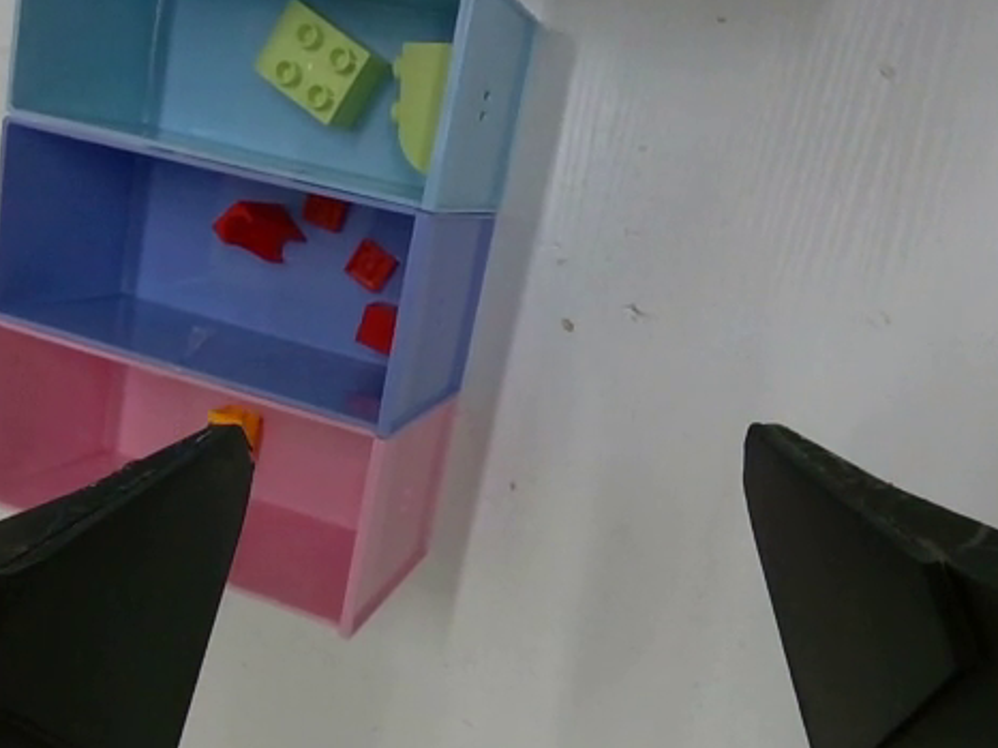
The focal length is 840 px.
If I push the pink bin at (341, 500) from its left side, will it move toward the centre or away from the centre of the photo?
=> toward the centre
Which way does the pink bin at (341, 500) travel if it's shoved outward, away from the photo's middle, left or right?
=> left
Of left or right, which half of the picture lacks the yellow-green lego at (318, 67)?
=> right
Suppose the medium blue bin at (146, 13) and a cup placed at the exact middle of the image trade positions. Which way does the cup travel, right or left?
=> left
